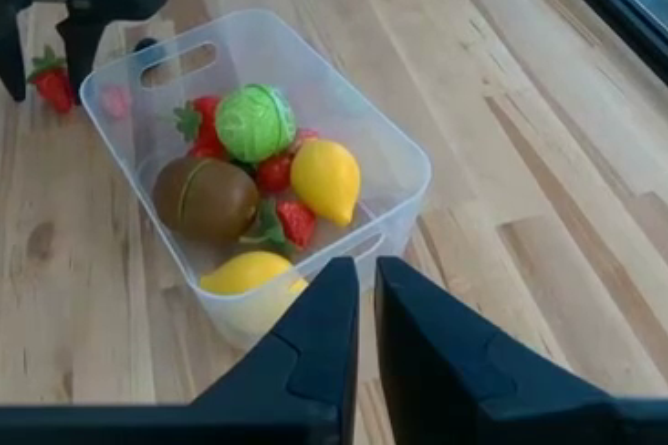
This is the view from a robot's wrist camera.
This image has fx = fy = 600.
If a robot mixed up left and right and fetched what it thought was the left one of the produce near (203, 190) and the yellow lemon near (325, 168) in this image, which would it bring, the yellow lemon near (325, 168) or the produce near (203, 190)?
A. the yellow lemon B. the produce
A
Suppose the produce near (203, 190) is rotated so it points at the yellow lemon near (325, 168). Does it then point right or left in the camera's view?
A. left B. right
B
